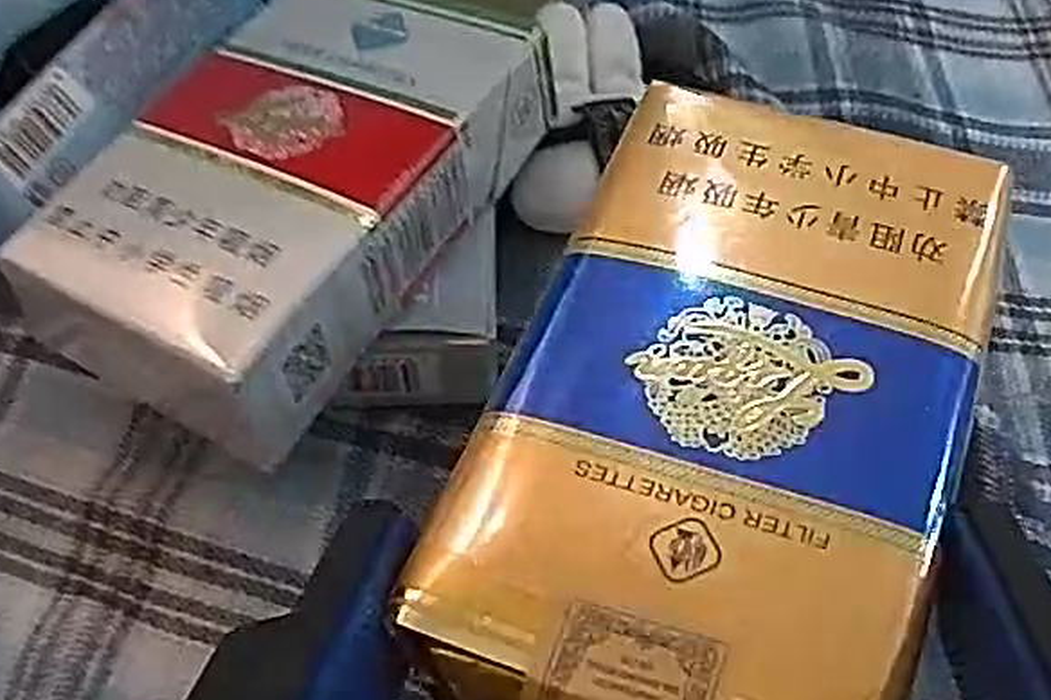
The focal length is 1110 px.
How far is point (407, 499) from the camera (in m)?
0.173
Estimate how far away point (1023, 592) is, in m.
0.095
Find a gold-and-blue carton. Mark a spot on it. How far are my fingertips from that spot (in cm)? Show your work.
Where the fingertips would meet: at (686, 540), depth ~ 12.9 cm
Gold-and-blue carton: at (673, 560), depth ~ 10.6 cm
Forward = object depth - fingertip depth = 10.6 - 12.9 = -2.3 cm
Right of the fingertips ~ -0.1 cm
Down from the fingertips ~ -0.4 cm
Distance = sqrt(forward**2 + right**2 + down**2) = sqrt((-2.3)**2 + (-0.1)**2 + (-0.4)**2) = 2.3 cm
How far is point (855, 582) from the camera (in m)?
0.105
